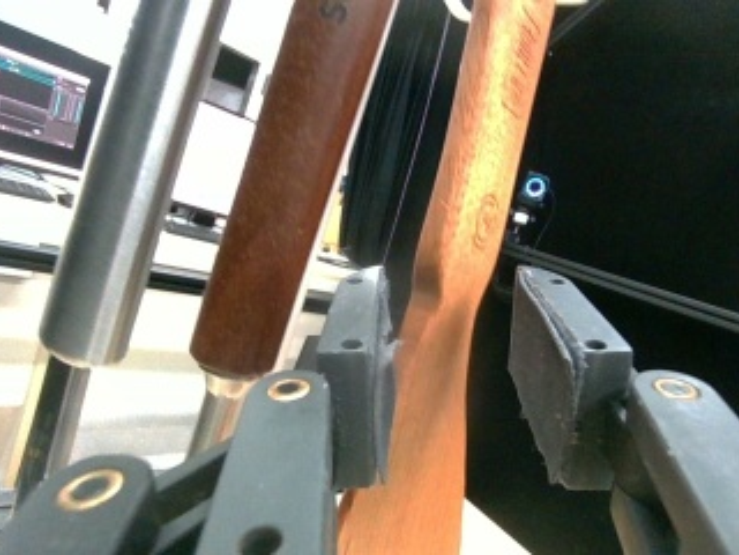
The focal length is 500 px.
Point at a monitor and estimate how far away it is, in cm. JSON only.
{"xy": [5, 86], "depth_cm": 125.7}
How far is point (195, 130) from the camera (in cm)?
153.1
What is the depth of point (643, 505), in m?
0.070
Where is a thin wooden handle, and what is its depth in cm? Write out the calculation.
Pixel: (336, 28)
Edges: (245, 167), (328, 195)
Size in pixels = sqrt((328 - 245)^2 + (195 - 167)^2) = 88 px
Physical size: about 1.6 cm
Depth = focal length * physical size / size in pixels = 500 * 1.6 / 88 = 9.1 cm
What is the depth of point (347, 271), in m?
1.883
